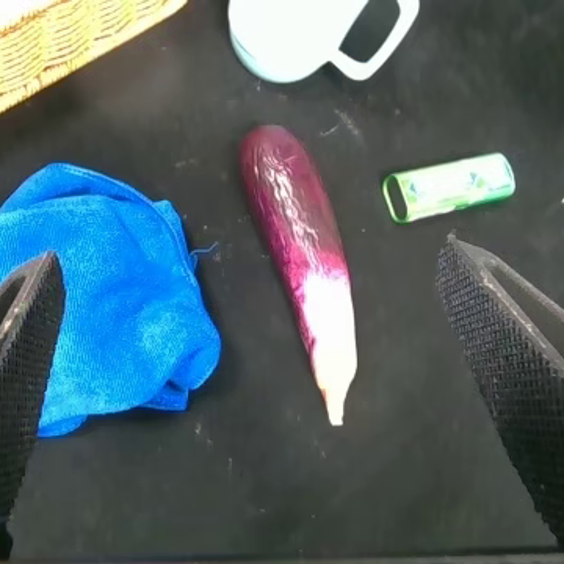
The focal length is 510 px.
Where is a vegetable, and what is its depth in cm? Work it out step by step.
Pixel: (290, 204)
Opposite edges: (262, 128), (353, 376)
Span in pixels = sqrt((353 - 262)^2 + (376 - 128)^2) = 264 px
Actual span ≈ 15.0 cm
Depth = focal length * actual span / span in pixels = 510 * 15.0 / 264 = 29.0 cm
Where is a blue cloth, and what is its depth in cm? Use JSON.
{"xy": [137, 350], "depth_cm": 23.3}
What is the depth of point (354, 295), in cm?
30.8
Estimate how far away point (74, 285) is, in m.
0.24
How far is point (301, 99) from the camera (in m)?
0.34
